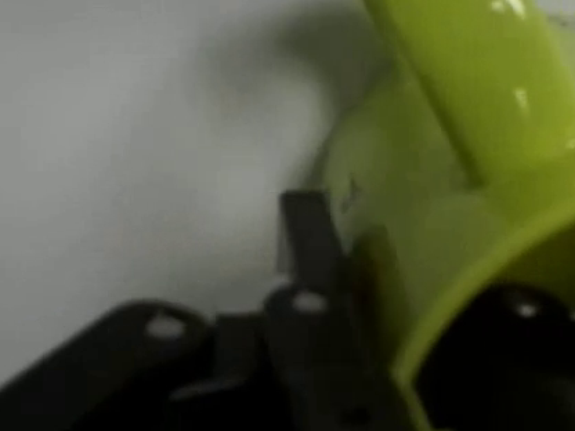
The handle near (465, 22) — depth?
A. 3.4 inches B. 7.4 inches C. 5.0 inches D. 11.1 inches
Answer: C
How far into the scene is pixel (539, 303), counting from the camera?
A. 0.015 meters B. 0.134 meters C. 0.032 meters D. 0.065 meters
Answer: B
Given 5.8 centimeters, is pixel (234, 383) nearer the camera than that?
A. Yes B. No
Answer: B
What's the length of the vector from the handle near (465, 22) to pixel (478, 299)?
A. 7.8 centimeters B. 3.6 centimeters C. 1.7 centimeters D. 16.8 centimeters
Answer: B
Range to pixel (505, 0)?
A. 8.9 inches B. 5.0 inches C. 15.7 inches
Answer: B
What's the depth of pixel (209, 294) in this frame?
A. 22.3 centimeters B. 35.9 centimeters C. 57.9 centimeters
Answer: A
